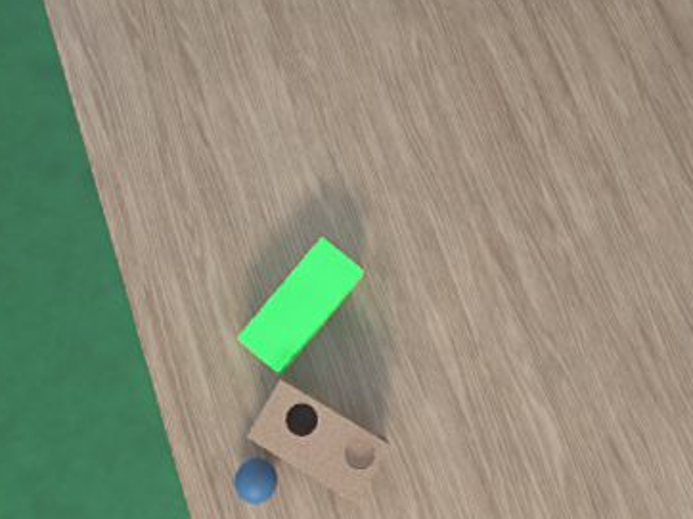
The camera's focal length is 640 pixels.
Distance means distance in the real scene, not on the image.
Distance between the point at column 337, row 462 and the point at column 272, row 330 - 0.140 m
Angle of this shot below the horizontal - 81 deg
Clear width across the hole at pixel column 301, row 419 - 0.030 m
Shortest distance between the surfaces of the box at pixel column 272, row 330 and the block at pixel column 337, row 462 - 0.006 m
